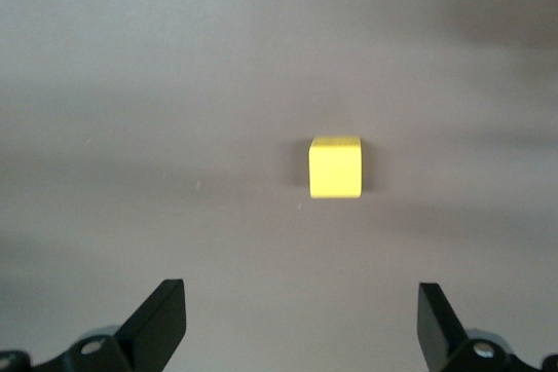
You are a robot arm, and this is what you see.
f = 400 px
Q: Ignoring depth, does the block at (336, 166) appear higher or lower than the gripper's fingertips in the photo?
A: In the photo, the block at (336, 166) appears higher than the gripper's fingertips.
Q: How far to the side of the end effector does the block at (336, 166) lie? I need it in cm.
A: 1.8 centimeters right or so.
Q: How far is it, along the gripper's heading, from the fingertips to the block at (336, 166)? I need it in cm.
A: Around 22.0 centimeters to go.
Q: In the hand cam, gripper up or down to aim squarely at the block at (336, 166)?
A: Looks like up.
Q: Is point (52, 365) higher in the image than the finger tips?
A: No.
